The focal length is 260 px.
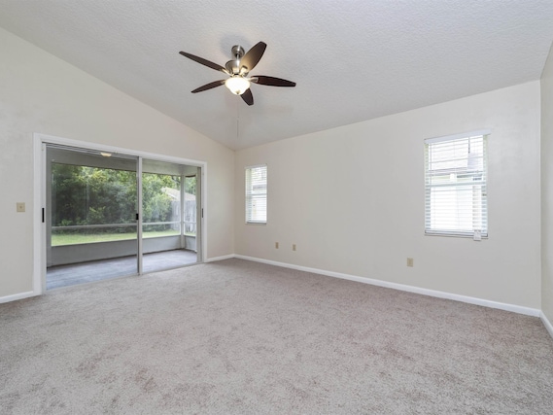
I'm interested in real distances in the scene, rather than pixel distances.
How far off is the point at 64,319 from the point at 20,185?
74.9 inches

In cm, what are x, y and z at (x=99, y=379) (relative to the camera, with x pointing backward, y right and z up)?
(-175, -120, -116)

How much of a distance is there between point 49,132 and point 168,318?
3043 millimetres

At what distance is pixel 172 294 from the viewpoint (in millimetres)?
3488

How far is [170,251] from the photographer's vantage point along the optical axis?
6489 mm

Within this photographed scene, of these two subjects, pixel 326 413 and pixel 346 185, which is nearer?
pixel 326 413

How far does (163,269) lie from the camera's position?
4.80 meters

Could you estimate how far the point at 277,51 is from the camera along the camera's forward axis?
111 inches

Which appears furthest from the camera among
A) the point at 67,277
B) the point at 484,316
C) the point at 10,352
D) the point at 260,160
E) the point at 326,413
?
the point at 260,160

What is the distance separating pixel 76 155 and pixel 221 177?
2576mm

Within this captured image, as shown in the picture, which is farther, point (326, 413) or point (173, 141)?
point (173, 141)

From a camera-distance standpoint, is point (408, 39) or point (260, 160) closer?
point (408, 39)

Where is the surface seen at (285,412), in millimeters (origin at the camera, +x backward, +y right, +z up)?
(-1482, 48, -1167)

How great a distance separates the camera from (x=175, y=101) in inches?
167

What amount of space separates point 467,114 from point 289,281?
3.27 meters

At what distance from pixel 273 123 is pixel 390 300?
10.7ft

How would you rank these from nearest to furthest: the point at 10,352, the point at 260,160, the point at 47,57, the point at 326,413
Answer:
the point at 326,413, the point at 10,352, the point at 47,57, the point at 260,160

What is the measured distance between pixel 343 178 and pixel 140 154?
3.46 m

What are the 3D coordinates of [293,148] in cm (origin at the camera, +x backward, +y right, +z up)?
(-493, 33, 112)

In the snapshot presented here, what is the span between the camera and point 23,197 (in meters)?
3.34

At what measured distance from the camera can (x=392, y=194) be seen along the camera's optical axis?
3.74m

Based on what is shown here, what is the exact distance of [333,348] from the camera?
216cm

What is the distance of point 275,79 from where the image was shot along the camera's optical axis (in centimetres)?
257
